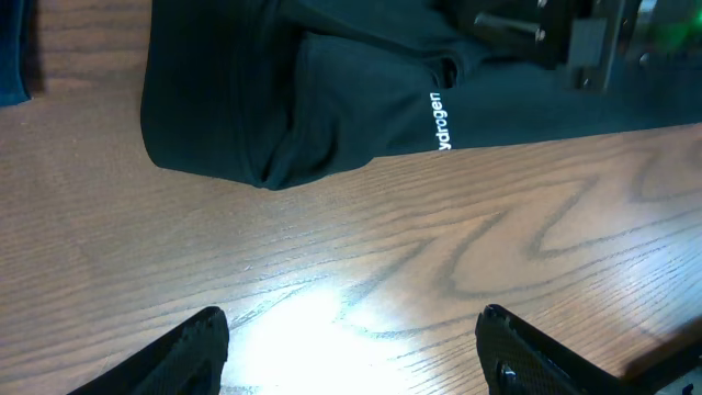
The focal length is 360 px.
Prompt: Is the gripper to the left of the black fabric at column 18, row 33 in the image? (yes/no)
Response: No.

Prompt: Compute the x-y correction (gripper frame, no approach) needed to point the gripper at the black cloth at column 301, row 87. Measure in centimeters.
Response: 3.8 centimetres left, 3.0 centimetres up.

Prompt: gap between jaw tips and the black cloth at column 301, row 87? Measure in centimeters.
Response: Around 20.5 centimetres.

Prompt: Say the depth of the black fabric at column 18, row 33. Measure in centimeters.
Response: Around 21.3 centimetres.

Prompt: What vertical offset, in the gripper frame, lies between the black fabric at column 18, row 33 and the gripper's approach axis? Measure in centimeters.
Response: 6.7 centimetres up.

